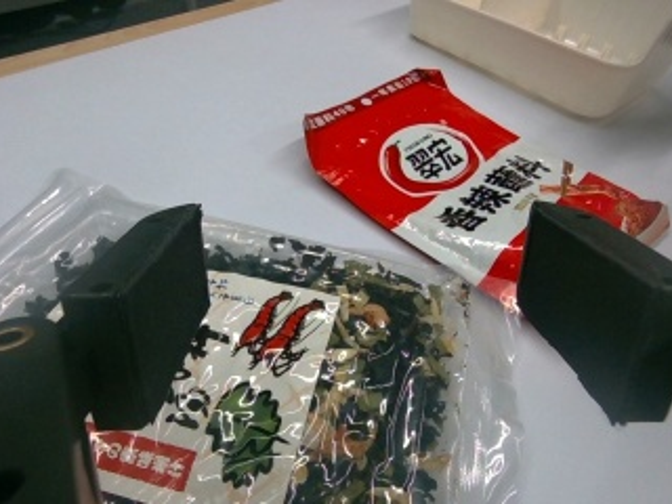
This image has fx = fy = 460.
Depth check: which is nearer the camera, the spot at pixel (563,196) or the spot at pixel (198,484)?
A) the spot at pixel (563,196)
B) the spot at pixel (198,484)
B
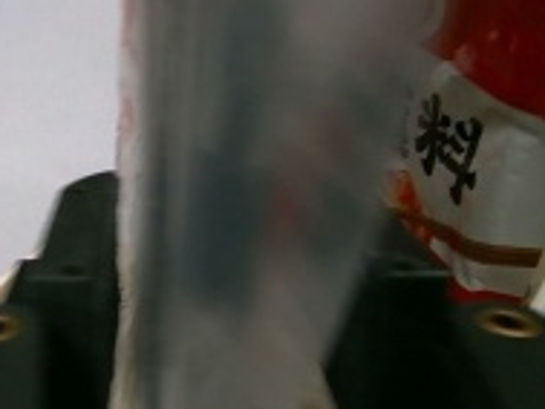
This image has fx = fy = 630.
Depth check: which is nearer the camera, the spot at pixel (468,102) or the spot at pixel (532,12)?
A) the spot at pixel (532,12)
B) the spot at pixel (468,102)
A
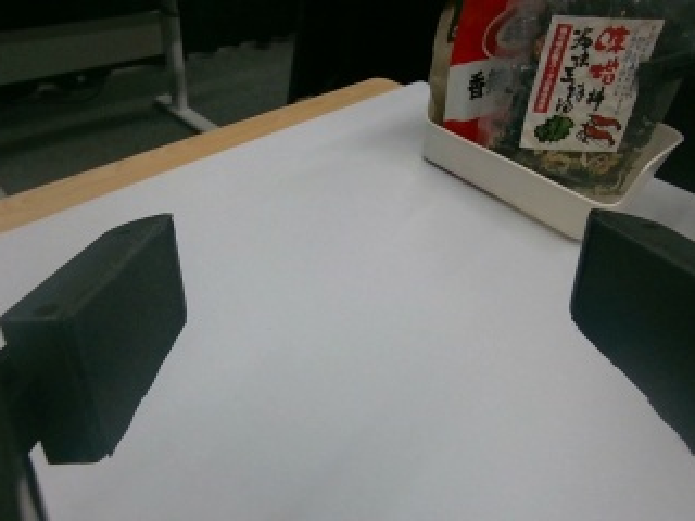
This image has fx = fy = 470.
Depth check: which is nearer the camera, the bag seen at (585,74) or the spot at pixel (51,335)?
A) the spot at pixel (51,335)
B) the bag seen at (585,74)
A
